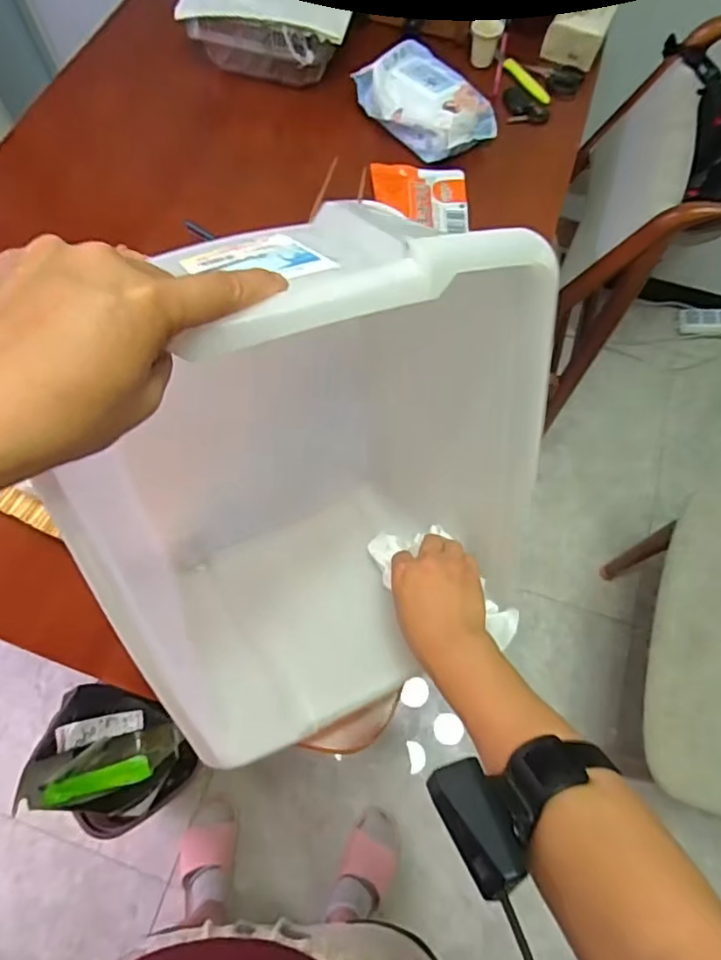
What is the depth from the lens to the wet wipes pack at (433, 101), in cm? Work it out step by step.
Opposite edges: (373, 61), (475, 146)
Actual span parallel to the image plane ≈ 19.9 cm
Span in pixels = sqrt((475 - 373)^2 + (146 - 61)^2) = 133 px
Focal length ≈ 590 px
Distance from the camera = focal length * actual span / span in pixels = 590 * 19.9 / 133 = 88.3 cm
